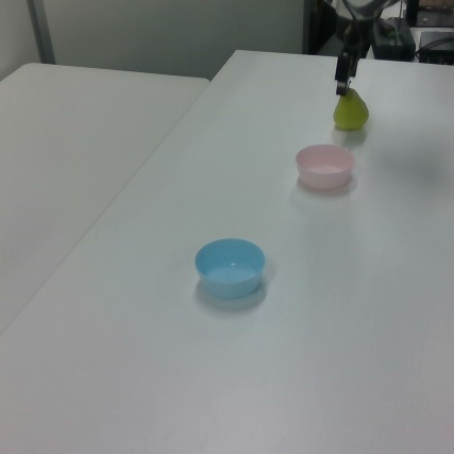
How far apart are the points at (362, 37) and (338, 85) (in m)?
0.112
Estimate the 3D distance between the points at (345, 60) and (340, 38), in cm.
5.0
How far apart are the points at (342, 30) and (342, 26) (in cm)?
0.9
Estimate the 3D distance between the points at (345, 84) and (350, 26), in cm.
12.2
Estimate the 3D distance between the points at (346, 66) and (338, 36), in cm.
6.8
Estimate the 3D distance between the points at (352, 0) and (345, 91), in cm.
26.4
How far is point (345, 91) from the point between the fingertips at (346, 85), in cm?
5.2
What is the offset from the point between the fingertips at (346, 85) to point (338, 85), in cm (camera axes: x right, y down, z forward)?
-2.7, 1.0, -4.8
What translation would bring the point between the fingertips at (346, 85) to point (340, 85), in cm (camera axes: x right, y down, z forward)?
-2.4, 1.2, -5.7
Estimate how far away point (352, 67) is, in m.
1.377
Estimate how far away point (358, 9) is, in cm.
118.0
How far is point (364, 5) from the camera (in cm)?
116.7
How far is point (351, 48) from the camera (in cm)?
135.4
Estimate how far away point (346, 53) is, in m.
1.353
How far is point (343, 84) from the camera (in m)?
1.390
